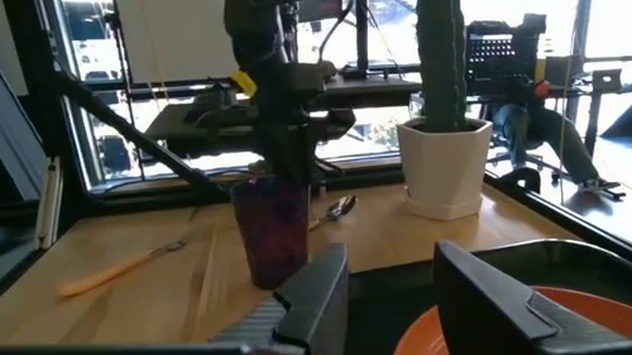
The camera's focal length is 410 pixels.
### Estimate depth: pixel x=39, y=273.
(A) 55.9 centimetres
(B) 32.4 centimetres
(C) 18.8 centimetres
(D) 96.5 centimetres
(A)

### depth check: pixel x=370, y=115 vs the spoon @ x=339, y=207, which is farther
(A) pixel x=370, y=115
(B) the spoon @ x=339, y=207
(A)

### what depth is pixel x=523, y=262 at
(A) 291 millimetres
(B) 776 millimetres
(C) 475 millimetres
(C)

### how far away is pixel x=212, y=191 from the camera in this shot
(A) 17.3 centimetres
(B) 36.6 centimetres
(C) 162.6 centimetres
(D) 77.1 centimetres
(D)

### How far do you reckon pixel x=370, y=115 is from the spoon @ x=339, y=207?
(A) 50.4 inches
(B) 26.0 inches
(B)

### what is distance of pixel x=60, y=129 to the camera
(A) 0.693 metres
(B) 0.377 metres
(A)

